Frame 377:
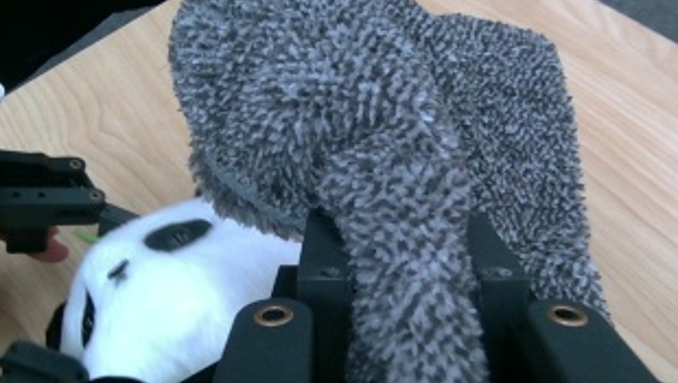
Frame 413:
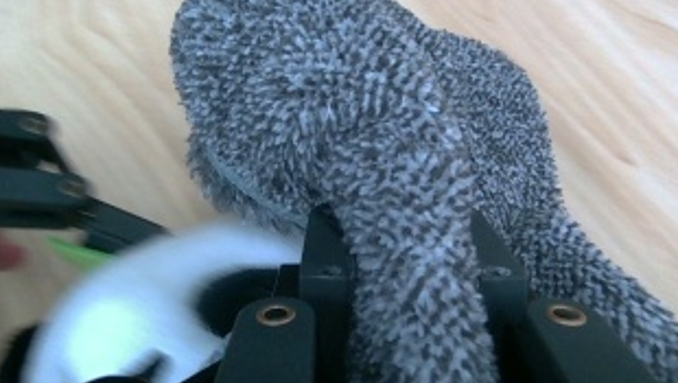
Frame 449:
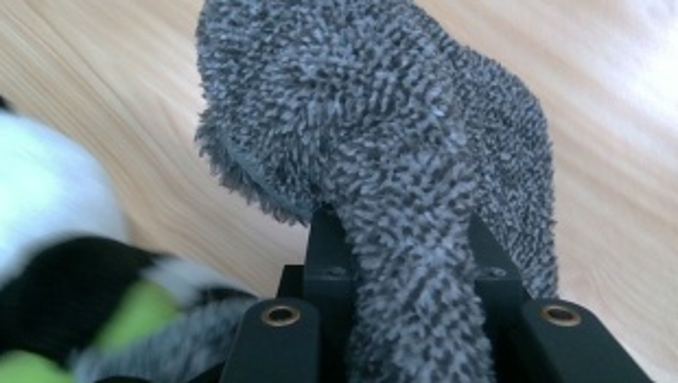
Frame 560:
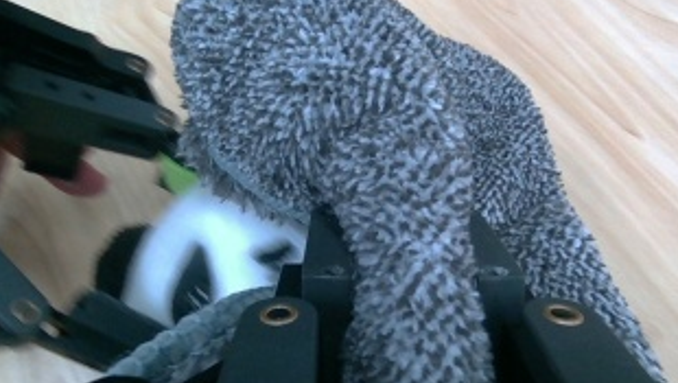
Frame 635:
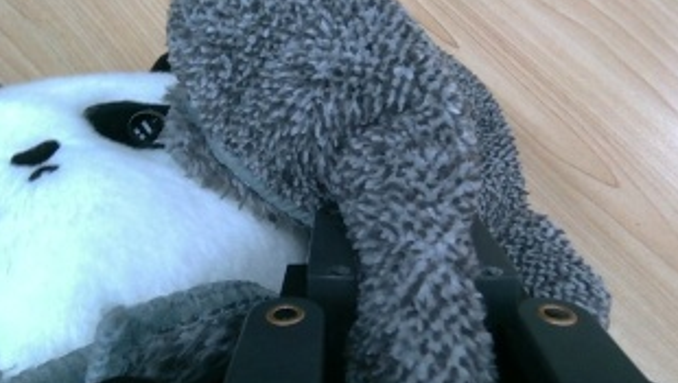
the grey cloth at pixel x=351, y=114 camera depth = 0.094 m.
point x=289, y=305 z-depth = 0.074 m.
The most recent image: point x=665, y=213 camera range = 0.199 m.
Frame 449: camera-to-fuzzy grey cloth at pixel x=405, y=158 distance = 0.090 m.
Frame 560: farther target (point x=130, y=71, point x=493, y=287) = Point x=130, y=71.
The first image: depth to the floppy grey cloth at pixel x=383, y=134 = 0.092 m.
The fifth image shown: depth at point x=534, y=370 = 0.061 m.
